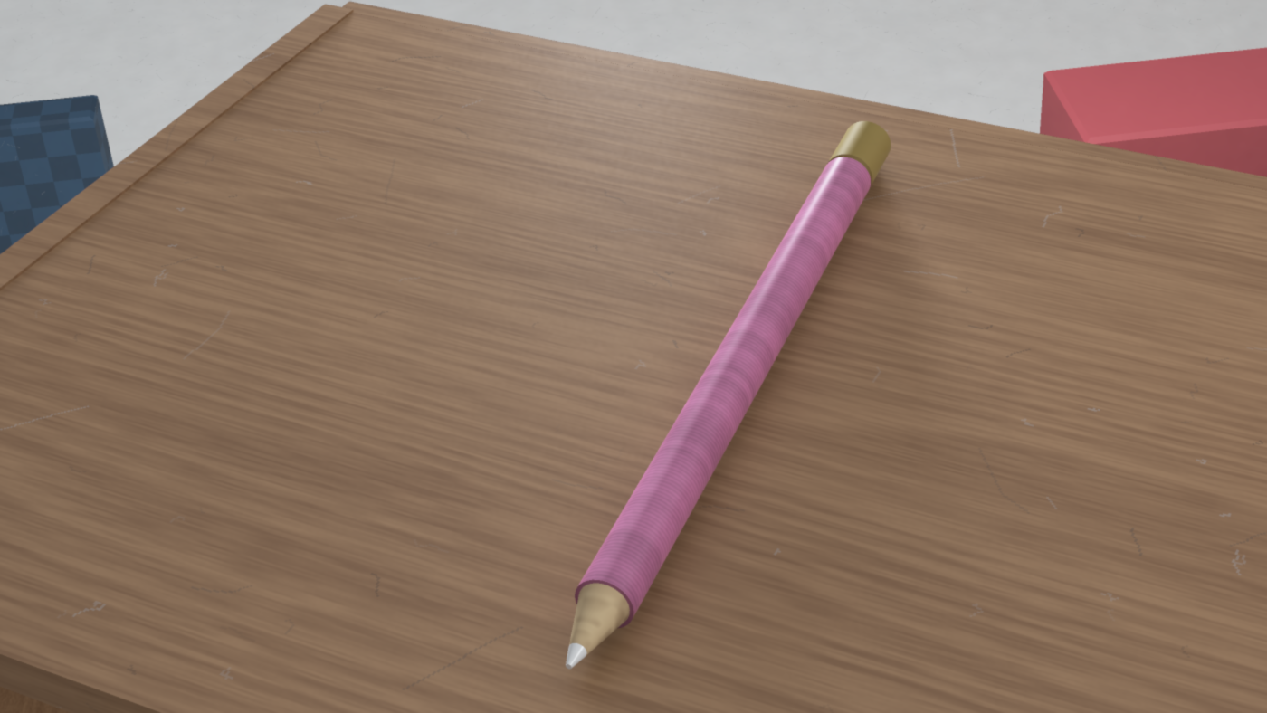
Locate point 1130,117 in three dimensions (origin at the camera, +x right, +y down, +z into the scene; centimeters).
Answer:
(39.7, -19.1, 168.8)

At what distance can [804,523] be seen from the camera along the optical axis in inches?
10.91

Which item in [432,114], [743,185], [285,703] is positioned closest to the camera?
[285,703]

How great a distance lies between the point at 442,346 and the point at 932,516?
0.263ft

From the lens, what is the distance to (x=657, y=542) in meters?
0.266

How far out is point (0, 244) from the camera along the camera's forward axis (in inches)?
100.78

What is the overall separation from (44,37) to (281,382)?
3.395 metres

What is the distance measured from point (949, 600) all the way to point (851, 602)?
0.012m

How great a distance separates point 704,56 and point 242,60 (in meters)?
0.750

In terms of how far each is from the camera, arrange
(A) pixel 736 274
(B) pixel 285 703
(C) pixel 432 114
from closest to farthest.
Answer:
1. (B) pixel 285 703
2. (A) pixel 736 274
3. (C) pixel 432 114

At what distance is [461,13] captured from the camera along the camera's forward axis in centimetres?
352.1

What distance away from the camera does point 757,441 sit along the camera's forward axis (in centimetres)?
29.2

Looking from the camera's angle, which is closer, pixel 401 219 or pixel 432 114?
pixel 401 219

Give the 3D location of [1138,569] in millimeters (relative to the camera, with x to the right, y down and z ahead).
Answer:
(64, 27, 267)

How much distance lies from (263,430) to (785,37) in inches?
123.96

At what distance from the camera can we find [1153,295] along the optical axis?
31.5 centimetres

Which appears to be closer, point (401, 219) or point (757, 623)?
point (757, 623)

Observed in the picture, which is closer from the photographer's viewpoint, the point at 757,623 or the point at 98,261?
the point at 757,623

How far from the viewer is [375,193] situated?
350 mm

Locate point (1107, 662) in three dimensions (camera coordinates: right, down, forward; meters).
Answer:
(0.057, 0.037, 0.254)

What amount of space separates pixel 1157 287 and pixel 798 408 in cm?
6.1

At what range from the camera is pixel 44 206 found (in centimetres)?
253.7

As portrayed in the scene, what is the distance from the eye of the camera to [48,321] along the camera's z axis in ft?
1.065
